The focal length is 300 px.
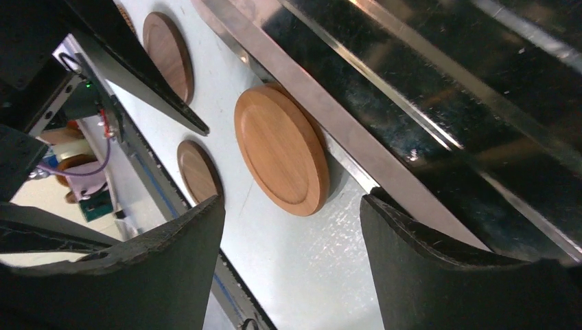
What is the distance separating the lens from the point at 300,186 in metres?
0.184

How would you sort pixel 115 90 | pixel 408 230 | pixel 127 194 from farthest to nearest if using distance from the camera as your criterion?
pixel 127 194 > pixel 115 90 > pixel 408 230

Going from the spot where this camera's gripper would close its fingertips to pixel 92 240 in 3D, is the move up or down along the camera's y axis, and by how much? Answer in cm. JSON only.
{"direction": "down", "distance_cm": 2.4}

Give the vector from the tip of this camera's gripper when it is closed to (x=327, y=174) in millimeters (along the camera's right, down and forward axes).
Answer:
(20, -12, 15)

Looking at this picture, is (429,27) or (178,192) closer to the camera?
(429,27)

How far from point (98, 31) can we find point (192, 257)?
0.119 meters

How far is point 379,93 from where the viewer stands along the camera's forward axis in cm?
13.5

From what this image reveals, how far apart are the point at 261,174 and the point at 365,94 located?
0.104 metres

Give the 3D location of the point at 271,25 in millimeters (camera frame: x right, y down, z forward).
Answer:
(-13, -81, 168)

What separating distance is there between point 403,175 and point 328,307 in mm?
147

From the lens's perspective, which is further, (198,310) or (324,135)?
(324,135)

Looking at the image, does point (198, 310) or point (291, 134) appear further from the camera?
point (291, 134)

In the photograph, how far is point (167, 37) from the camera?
0.845ft

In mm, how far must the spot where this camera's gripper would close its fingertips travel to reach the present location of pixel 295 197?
44

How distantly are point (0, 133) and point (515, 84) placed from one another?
0.738ft

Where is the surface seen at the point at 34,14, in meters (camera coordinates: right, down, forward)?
(-0.115, -0.067, 0.130)

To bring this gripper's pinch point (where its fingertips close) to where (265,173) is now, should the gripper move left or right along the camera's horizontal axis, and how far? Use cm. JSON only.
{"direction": "left", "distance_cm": 2.0}

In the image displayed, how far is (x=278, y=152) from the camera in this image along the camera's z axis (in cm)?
18.7

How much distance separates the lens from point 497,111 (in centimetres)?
10.4

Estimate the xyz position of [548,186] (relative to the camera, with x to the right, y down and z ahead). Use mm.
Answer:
(88, 7, 101)

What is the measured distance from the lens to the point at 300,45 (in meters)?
0.158

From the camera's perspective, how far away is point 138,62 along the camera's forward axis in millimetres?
160

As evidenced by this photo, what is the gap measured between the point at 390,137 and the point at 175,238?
0.102 m

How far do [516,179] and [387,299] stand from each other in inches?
2.55

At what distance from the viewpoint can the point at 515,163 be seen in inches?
4.16

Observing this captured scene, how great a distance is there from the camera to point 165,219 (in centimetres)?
51.0

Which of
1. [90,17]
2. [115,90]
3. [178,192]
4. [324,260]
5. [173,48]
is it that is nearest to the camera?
[90,17]
